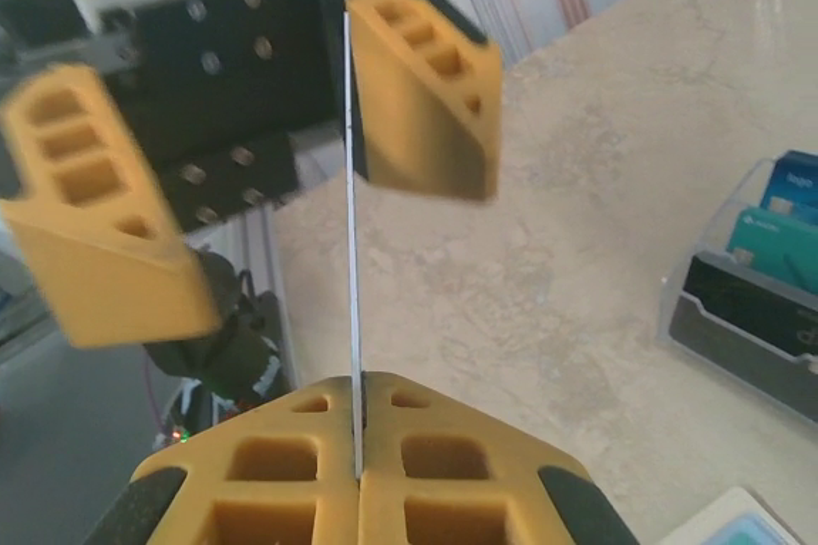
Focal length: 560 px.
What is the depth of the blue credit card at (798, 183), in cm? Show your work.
Actual size ≈ 3.6 cm
Endpoints: (788, 214), (808, 154)
Size in pixels = √((808 − 788)² + (214 − 154)²) = 63 px
Depth = focal length × actual size / size in pixels = 560 × 3.6 / 63 = 32.0 cm
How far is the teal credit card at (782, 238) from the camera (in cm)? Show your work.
Actual size ≈ 3.3 cm
Endpoints: (770, 275), (790, 218)
Size in pixels = √((790 − 770)² + (275 − 218)²) = 60 px
Depth = focal length × actual size / size in pixels = 560 × 3.3 / 60 = 30.8 cm
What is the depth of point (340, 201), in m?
0.673
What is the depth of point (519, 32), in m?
0.741
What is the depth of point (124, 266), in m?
0.093
